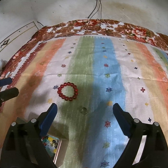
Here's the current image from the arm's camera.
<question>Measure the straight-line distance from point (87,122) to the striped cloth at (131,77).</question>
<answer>9.2 inches</answer>
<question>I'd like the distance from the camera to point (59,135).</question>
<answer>7.2 inches</answer>
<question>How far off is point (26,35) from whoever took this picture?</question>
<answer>27.2 inches</answer>
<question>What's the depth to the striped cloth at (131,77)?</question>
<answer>10.8 inches</answer>
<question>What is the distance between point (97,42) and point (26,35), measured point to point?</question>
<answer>37.3 inches</answer>
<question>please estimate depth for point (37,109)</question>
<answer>8.9 inches</answer>
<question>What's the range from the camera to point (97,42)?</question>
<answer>18.7 inches</answer>
